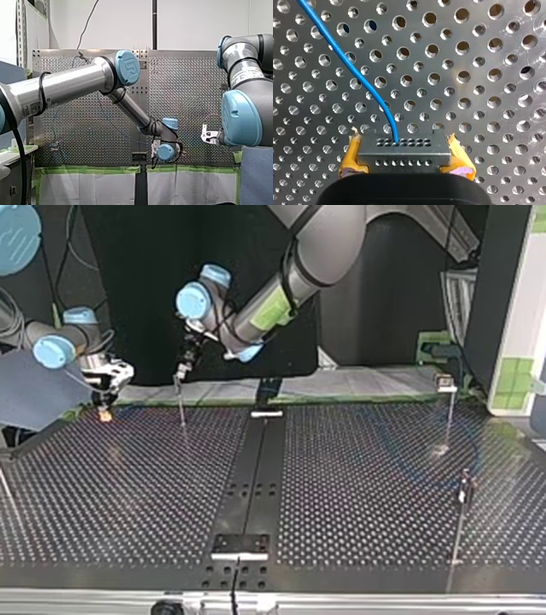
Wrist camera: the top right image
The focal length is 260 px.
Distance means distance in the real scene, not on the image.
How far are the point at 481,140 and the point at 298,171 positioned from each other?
0.173 m

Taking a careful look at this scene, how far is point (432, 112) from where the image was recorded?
19.6 cm

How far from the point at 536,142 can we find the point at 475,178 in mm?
55

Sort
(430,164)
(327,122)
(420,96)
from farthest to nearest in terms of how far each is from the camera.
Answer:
1. (327,122)
2. (420,96)
3. (430,164)

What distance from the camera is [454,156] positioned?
118 mm

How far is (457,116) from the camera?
0.637 ft

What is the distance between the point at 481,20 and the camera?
0.164 metres

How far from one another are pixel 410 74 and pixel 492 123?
7.1 centimetres

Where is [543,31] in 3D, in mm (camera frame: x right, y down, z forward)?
(82, -43, 161)

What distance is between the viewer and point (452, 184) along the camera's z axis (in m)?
0.079

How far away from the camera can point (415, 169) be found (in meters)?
0.115

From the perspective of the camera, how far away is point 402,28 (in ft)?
0.574

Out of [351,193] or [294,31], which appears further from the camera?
[294,31]

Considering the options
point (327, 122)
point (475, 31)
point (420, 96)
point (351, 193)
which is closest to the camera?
point (351, 193)

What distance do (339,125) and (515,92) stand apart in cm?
13.8

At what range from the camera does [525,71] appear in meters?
0.180

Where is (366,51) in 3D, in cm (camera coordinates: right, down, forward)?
(-3.1, -3.6, 18.4)

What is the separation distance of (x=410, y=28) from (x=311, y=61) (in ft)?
0.262

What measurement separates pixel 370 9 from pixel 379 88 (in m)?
0.056

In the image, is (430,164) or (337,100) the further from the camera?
(337,100)

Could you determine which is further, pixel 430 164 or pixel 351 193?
pixel 430 164

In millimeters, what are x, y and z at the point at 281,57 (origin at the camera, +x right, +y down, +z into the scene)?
(-99, -34, 196)

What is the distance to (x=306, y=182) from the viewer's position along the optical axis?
0.817 feet
